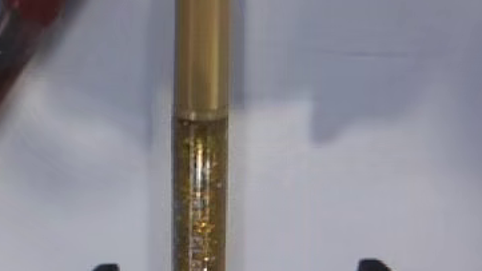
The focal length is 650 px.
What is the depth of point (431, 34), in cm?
16.2
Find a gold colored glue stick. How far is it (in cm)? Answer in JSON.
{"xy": [202, 68], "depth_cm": 15.4}
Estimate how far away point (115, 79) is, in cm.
16.7
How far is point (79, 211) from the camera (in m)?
0.179
